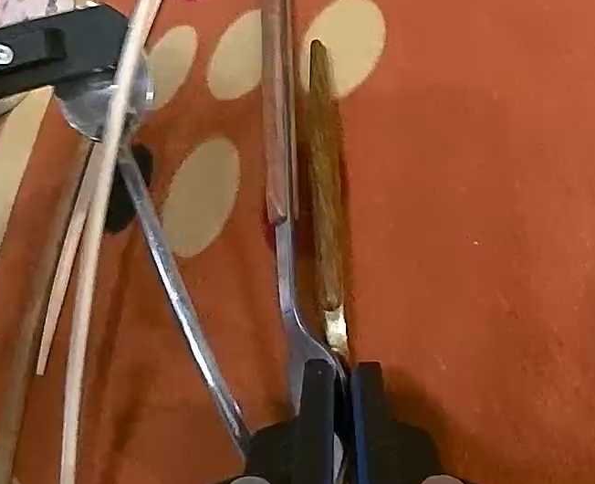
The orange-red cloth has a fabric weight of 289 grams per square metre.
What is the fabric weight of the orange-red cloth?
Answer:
The cloth's fabric weight is 289 grams per square metre.
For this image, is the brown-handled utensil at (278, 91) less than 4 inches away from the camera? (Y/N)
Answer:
N
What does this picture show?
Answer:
Black gripper fingers reach toward wooden-handled metal utensils on an orange-red cloth with beige ovals, with pale thin sticks and another metal utensil to the left.
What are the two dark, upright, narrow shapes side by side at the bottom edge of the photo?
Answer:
The gripper's fingers
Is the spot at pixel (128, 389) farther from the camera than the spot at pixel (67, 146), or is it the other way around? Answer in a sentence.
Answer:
From the camera's viewpoint, the farther of the spot at pixel (128, 389) and the spot at pixel (67, 146) is the spot at pixel (67, 146).
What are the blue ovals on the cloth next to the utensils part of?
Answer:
The ovals are beige, not blue, and they look like part of the cloth's pattern.
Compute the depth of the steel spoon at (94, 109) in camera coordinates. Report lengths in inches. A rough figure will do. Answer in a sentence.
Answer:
The steel spoon at (94, 109) lies at roughly 6 inches from the camera.
